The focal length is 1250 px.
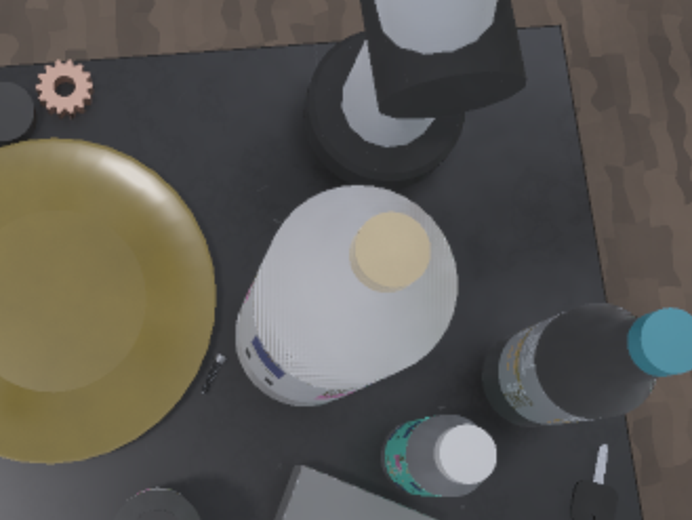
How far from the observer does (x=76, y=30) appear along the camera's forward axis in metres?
1.61

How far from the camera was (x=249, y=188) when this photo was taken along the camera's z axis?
0.81 m

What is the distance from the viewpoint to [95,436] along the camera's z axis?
29.67 inches

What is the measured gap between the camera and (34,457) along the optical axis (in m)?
0.74

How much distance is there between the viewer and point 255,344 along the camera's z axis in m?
0.67

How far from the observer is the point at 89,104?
802 mm
